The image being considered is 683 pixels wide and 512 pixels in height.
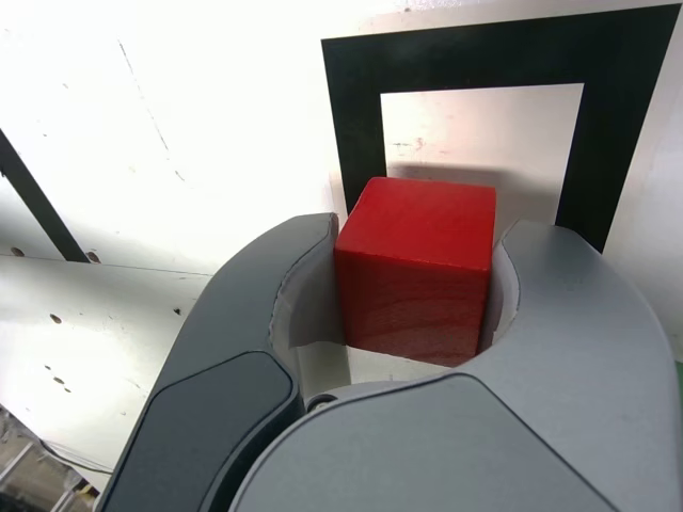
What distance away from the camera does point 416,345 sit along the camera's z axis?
11.7 cm

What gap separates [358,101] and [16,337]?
374 mm

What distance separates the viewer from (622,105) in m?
0.122

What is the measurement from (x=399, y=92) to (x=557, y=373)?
0.347 ft

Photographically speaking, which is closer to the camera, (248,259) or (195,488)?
(195,488)

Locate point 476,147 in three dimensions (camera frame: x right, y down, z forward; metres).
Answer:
(0.047, -0.037, 0.143)

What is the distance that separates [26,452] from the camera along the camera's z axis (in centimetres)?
309.9

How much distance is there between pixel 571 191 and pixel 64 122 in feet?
0.698

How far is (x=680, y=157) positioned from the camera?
0.417ft

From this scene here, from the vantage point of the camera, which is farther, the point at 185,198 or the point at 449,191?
the point at 185,198

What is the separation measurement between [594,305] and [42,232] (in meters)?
0.281

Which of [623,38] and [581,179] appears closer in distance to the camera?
[623,38]

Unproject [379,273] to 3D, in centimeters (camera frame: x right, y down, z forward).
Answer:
(1.0, 0.4, 10.7)

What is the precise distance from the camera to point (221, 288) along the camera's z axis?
92 millimetres

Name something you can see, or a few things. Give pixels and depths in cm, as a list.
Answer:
- red cube (417,269): 10.2 cm

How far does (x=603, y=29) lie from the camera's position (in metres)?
0.113

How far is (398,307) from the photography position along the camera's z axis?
11.1 centimetres

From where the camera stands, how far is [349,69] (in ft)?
0.453
